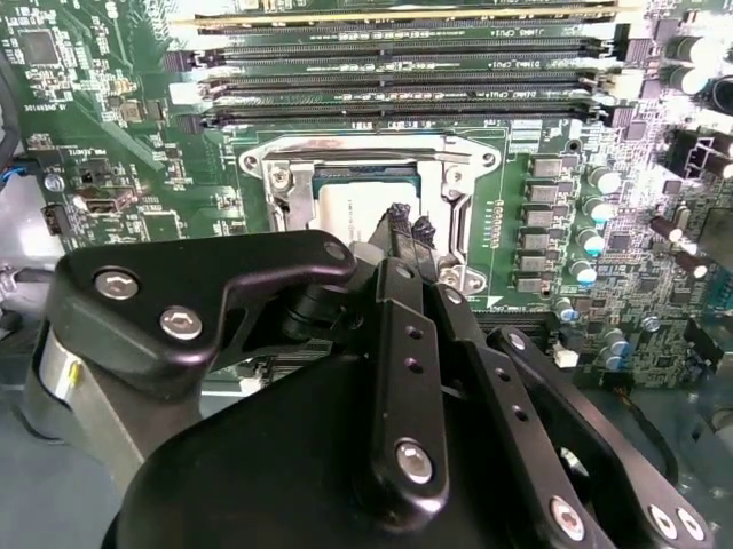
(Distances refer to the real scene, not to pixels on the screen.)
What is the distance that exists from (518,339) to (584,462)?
3.5 cm

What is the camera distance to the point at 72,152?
18.6cm

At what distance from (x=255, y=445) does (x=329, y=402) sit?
0.016 meters

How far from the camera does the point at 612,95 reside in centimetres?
14.8

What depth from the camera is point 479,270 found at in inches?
7.88

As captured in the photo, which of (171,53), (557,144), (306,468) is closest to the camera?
(306,468)

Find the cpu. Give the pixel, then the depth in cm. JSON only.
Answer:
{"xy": [355, 211], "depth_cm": 18.2}

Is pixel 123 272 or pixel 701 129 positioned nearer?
pixel 123 272

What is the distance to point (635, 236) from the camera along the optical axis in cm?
18.8

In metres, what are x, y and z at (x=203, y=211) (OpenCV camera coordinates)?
(-0.069, -0.026, 0.195)

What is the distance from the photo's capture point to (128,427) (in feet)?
0.212

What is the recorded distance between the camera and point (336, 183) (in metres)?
0.178

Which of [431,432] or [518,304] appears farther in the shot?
[518,304]

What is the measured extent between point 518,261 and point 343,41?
111 millimetres

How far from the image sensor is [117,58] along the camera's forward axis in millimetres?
167

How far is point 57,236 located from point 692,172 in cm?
27.8

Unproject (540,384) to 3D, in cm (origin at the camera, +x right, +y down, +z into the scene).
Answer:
(4.1, 2.6, 10.5)

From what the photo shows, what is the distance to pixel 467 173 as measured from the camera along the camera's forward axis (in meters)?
0.176
